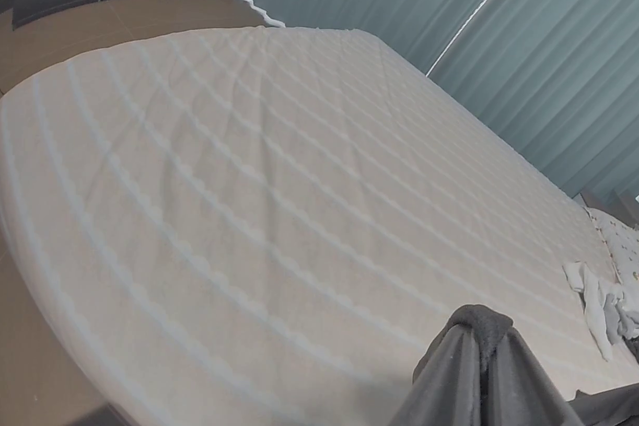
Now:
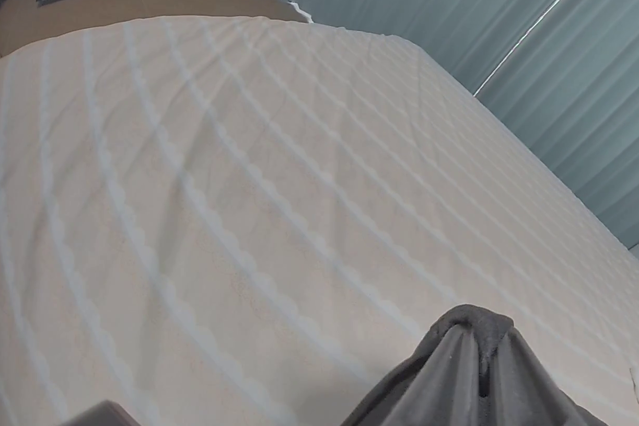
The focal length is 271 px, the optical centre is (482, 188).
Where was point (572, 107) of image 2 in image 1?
[512, 79]
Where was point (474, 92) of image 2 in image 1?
[427, 73]
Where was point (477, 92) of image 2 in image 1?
[429, 73]
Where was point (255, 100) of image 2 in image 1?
[286, 89]
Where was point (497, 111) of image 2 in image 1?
[448, 87]
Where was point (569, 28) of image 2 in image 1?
[505, 12]
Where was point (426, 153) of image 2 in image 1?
[400, 120]
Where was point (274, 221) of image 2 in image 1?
[324, 158]
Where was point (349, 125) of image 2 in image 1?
[348, 103]
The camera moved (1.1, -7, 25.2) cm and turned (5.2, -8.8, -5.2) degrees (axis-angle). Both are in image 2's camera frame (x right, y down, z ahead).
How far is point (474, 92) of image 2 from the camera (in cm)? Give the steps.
Match in image 1: (427, 73)
Lens distortion: too large to triangulate
Depth ≈ 141.5 cm
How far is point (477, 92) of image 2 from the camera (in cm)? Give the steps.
Match in image 1: (429, 73)
Lens distortion: too large to triangulate
Depth ≈ 140.7 cm
